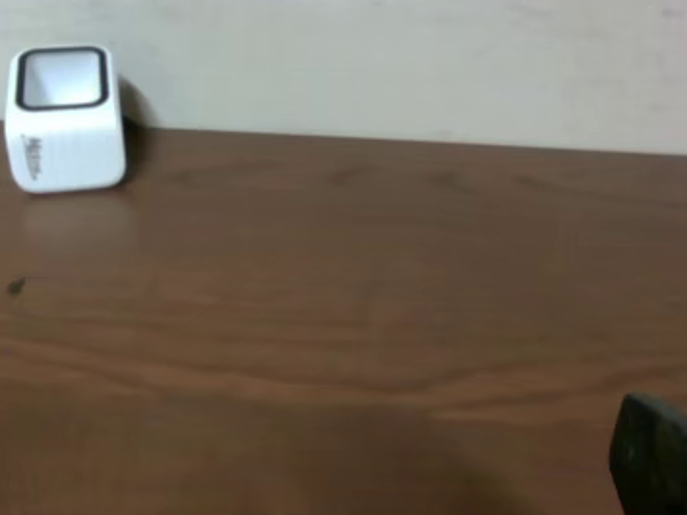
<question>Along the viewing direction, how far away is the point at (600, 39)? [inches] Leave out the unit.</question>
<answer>21.7</answer>
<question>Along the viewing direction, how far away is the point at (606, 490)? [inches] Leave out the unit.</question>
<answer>11.6</answer>
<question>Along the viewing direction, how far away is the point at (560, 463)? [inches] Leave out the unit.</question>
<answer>12.0</answer>
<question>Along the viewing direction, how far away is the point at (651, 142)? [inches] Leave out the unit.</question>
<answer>23.9</answer>
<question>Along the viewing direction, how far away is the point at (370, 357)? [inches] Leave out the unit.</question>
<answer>14.0</answer>
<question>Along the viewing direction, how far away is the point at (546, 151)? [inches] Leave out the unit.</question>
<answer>23.8</answer>
